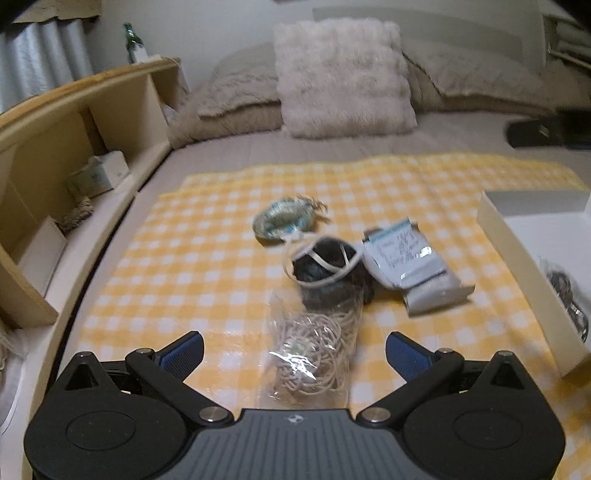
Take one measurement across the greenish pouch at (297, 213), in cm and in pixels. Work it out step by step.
Actual size: about 10.7 cm
Edges: (252, 229), (324, 204)
Apparent size = sqrt((324 - 252)^2 + (229 - 204)^2) = 76 px
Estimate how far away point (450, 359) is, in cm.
8.4
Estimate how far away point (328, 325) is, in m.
0.21
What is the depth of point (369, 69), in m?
0.53
